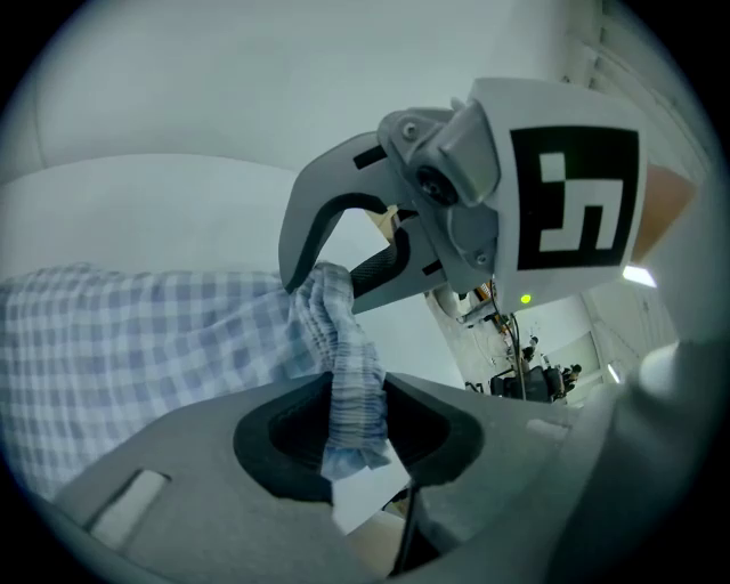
[request] From the camera, how far is the cloth at (348, 376)?
A: 0.07 metres
B: 0.03 metres
C: 0.01 metres
D: 0.02 metres
[reply] A
[request] I need the actual distance from the spot at (384, 267) to the cloth at (348, 376), not the on-screen one.
A: 0.13 metres
B: 0.08 metres
[reply] B
[request] Compute the depth of the spot at (370, 185) in camera coordinates.
A: 0.05 metres
B: 0.09 metres
[reply] B
[request] Need depth of the spot at (384, 267) from the camera.
A: 0.18 metres
B: 0.12 metres
[reply] B
[request] Let me know whether the spot at (386, 245) is farther from the camera than 0.2 metres.
A: No
B: Yes
[reply] B
[request] How much distance separates the camera from the spot at (281, 175)?
A: 0.66 metres
B: 0.31 metres
[reply] B
[request] What's the range from the camera to the spot at (237, 151)?
A: 0.47 metres
B: 0.32 metres
[reply] B
